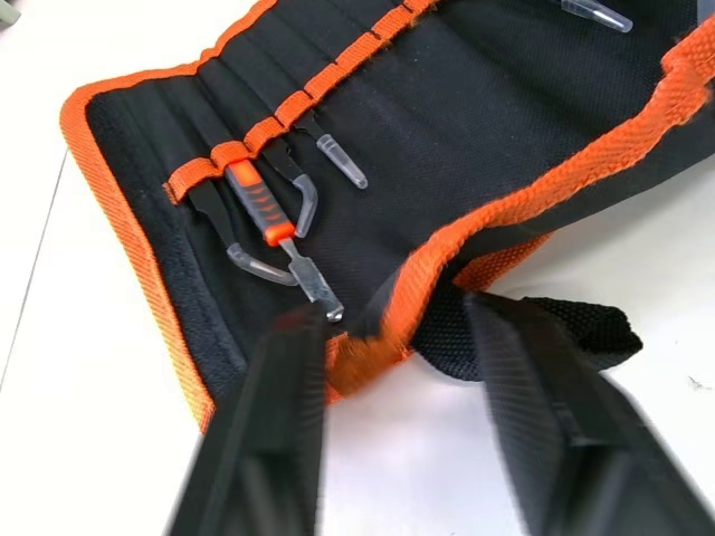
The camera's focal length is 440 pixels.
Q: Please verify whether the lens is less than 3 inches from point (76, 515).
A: No
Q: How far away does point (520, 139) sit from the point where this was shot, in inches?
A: 4.8 inches
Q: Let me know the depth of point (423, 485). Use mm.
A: 99 millimeters
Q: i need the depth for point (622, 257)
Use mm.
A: 106 millimeters
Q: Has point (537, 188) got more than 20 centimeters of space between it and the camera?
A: No
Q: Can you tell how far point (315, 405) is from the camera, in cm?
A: 6.7 centimeters
